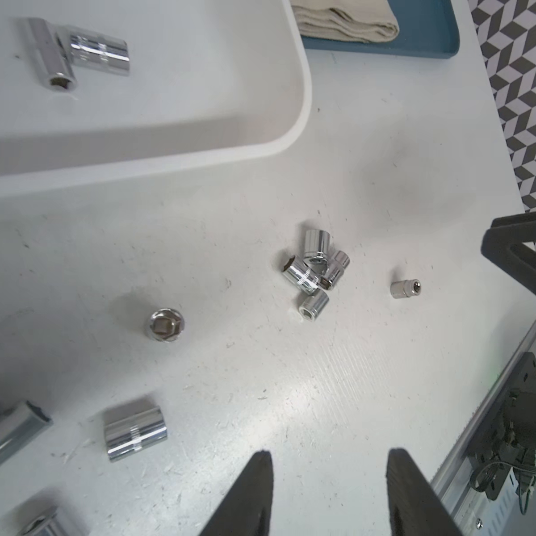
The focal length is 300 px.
### How much should the claw move across and up or down to aim at the beige cloth seen at (363,21), in millimetres? Answer in JSON. Count right and up as positive.
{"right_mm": 49, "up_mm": 160}

### How much further along its pointing direction must the tool tip go to reach the level of the small socket seen at (315,302), in millimetres? Answer in JSON.
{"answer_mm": 133}

### How much more forward travel do the fingers need to be level with the short socket seen at (297,270), in millimetres? Answer in JSON.
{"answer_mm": 137}

### How far ahead of the fingertips, along the gripper's axis, is the beige cloth seen at (363,21), in millimetres? Answer in JSON.
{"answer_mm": 272}

### what's the side-to-side gap from the fingers to the small socket seen at (315,302)
In millimetres, please. Answer in JSON. Positive means right.
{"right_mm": 6}

